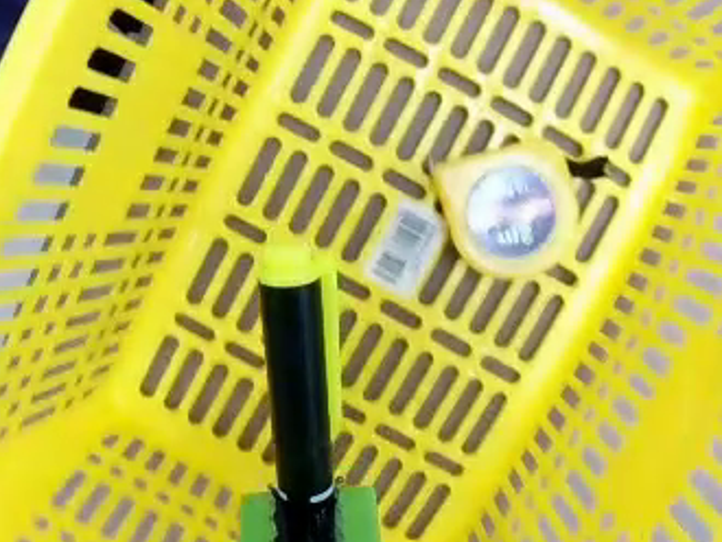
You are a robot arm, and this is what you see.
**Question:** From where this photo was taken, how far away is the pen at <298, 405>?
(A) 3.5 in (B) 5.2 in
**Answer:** B

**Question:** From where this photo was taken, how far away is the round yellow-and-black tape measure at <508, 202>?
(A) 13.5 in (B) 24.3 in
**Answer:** A

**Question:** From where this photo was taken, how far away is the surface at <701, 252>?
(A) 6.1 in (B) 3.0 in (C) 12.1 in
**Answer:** C

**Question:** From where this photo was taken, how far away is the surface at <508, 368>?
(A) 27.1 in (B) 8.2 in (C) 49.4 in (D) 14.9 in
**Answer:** D

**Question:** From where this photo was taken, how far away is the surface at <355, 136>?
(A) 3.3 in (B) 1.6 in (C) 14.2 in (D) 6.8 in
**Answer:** C

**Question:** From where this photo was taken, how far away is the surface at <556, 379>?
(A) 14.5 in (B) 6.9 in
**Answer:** A

